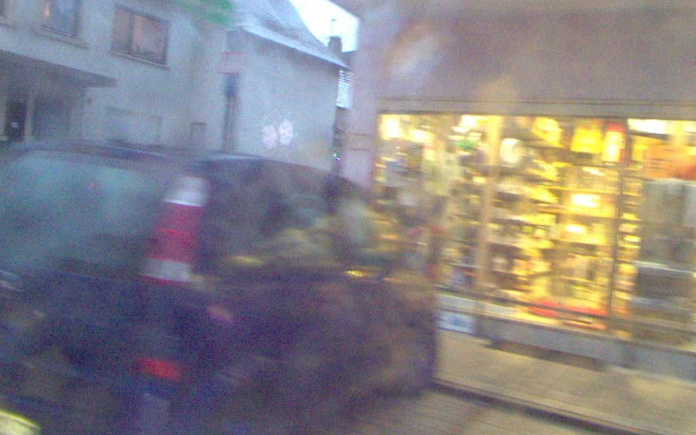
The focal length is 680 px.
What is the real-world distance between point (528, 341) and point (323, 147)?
57.0ft

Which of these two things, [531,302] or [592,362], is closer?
[592,362]

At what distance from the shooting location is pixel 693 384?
6470mm

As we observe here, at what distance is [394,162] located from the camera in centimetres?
825

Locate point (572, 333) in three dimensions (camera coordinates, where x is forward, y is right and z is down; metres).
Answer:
(7.08, 2.31, 1.15)

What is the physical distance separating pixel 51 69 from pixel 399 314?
45.3ft

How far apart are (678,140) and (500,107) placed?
1.86m

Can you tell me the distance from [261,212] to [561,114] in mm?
5103

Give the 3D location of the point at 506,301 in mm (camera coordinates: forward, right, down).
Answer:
(7441, 1721, 876)

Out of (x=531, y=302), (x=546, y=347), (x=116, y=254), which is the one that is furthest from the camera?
(x=531, y=302)

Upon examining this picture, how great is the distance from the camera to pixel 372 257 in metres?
4.49

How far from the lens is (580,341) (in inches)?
277

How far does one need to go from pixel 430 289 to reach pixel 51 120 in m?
14.8

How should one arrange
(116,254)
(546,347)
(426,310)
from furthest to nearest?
(546,347) > (426,310) > (116,254)

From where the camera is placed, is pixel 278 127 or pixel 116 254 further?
pixel 278 127

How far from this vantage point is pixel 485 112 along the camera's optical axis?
25.2 feet

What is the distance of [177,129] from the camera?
2038cm

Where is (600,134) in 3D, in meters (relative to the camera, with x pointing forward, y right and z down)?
(10.49, 3.88, -1.23)

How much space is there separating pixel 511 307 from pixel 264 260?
16.7ft

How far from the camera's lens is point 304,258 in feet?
10.5

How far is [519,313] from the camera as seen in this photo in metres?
7.58

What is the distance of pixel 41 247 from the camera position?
118 inches

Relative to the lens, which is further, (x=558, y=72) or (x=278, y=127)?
(x=278, y=127)
